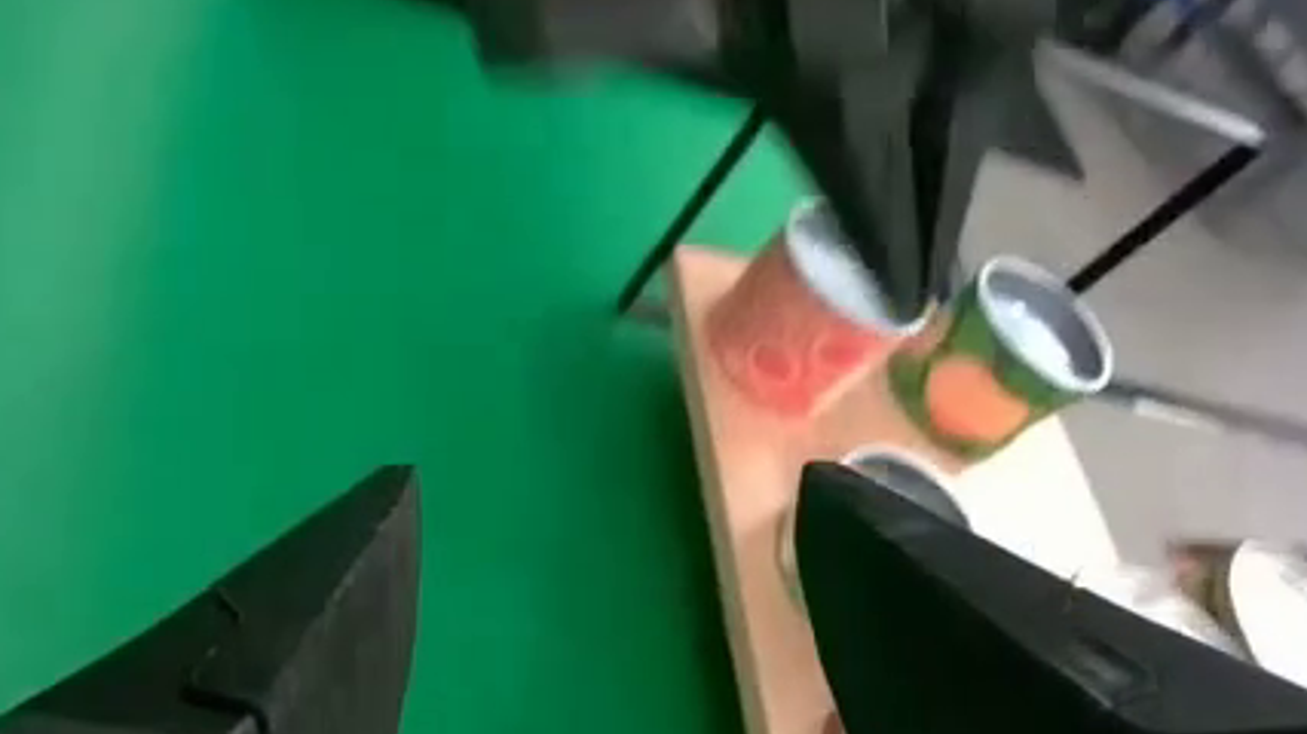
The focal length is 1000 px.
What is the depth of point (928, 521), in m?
0.091
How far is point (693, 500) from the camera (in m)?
0.407
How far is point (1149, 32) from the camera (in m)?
3.355
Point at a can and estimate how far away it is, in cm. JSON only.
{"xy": [1011, 356], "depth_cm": 37.9}
